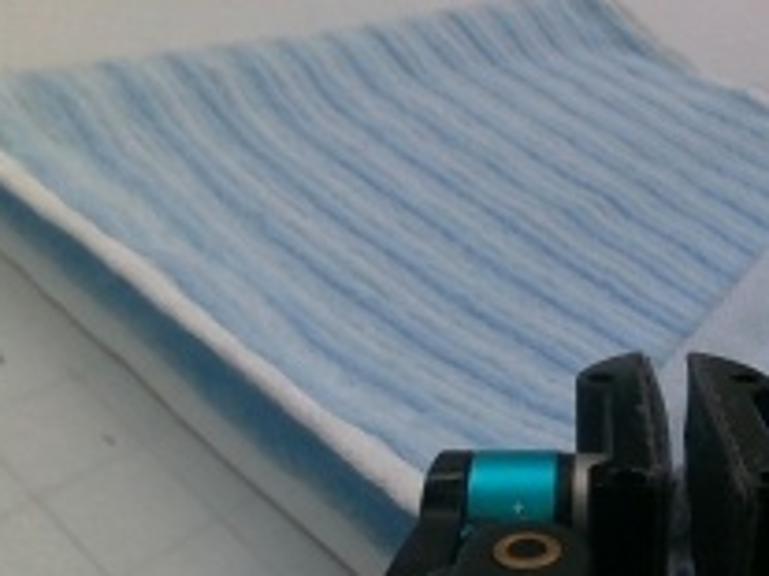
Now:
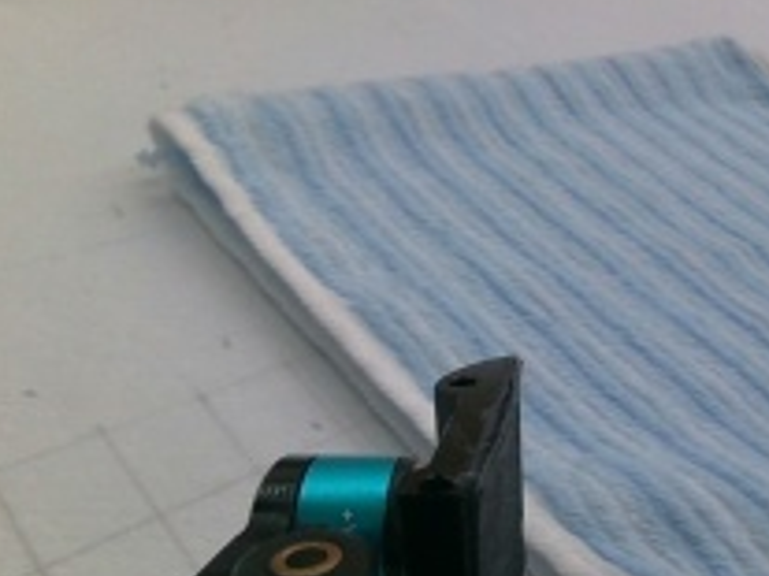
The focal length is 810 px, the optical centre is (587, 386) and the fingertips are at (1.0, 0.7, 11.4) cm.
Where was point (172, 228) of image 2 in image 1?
out of view
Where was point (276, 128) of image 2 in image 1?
[54, 102]
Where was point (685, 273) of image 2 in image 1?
[532, 233]
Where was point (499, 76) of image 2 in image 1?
[323, 39]
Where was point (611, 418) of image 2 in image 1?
[449, 378]
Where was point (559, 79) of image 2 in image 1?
[393, 38]
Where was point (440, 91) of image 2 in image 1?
[254, 58]
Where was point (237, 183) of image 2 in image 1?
[5, 154]
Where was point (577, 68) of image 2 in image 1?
[413, 25]
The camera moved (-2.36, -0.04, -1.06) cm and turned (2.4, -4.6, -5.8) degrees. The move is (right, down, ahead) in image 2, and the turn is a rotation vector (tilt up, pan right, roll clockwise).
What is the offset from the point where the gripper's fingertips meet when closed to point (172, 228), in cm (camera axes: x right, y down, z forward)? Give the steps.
In image 1: out of view, so can't triangulate
Depth by eye ≈ 20.7 cm
Right of the camera = (x - centre x) × depth / focal length = (172 - 587) × 20.7 / 810 = -10.6 cm
Down from the camera = (y - centre y) × depth / focal length = (228 - 386) × 20.7 / 810 = -4.0 cm
Offset = (right, down, depth) - fingertips = (-10.6, -4.0, 20.7) - (1.0, 0.7, 11.4) = (-11.6, -4.7, 9.3) cm
Would the fingertips close on that exact spot? no
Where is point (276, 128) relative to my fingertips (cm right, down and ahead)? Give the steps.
In image 1: (54, 102)
Lens distortion: small
Corrected for the turn = (54, 102) rotated by (-2.4, 4.6, 5.8) degrees = (177, 106)
Shift in x = 177 - 276 = -99 px
Pixels from centre = 177 - 587 = -410 px
Depth = (focal length × move right - pixels from centre × move ahead) / shift = (810 × (-2.36) - (-410) × (-1.06)) / (-99) = (-1911.6 - 434.6) / (-99) = -2346.2 / (-99) = 23.7 cm
Right of the camera = (x - centre x) × depth / focal length = (276 - 587) × 23.7 / 810 = -9.1 cm
Down from the camera = (y - centre y) × depth / focal length = (128 - 386) × 23.7 / 810 = -7.5 cm
Offset = (right, down, depth) - fingertips = (-9.1, -7.5, 23.7) - (1.0, 0.7, 11.4) = (-10.1, -8.2, 12.3) cm
Would the fingertips close on that exact spot? no
